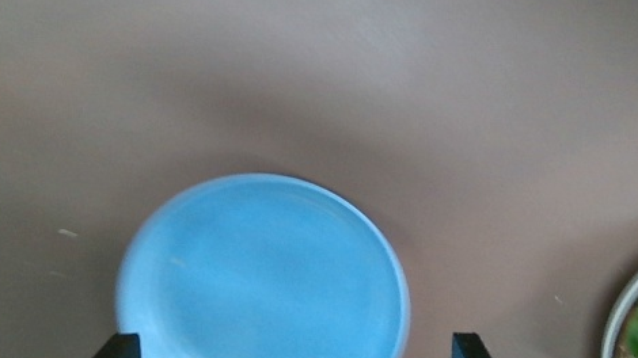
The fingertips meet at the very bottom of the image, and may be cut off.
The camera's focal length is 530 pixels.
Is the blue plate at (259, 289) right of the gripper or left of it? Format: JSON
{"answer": "left"}

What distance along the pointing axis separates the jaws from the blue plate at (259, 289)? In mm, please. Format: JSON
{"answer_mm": 214}

